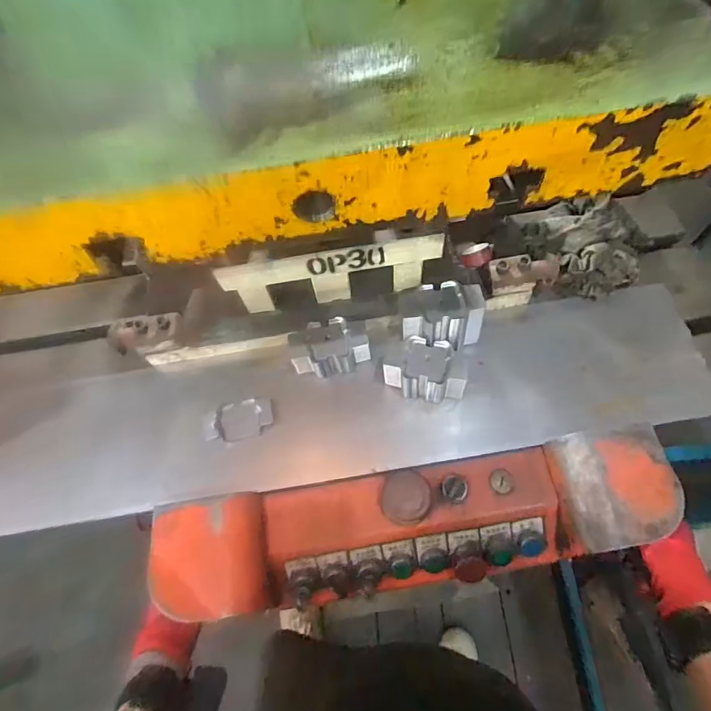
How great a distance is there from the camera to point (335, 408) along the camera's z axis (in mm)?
657

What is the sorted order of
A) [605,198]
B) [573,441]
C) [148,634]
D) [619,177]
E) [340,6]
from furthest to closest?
[605,198] > [573,441] > [148,634] > [619,177] > [340,6]

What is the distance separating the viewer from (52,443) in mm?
654

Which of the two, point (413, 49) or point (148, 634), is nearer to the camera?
point (413, 49)

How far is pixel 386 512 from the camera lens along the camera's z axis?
1.826 feet

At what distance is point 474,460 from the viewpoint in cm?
57.8

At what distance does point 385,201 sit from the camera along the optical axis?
0.34 m

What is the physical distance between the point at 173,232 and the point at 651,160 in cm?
35.6

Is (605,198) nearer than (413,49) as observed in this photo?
No

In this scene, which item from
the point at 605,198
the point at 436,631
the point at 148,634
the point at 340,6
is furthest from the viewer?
the point at 436,631

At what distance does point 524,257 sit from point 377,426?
302 mm

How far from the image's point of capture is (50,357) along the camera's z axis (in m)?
0.70

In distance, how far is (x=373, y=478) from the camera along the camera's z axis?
0.57 meters

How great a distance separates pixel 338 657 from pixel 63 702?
128.4 centimetres

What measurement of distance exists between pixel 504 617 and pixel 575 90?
127.1cm

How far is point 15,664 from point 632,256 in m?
1.80

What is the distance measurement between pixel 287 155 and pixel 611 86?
221mm

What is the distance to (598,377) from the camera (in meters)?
0.58

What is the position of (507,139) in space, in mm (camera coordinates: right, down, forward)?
(100, -143, 302)

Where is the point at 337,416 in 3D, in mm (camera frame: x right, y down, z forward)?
(-26, 86, 657)

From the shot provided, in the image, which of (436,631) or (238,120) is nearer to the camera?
(238,120)

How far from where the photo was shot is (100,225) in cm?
31.9

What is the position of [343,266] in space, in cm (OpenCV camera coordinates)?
(-1.5, -11.3, 59.0)
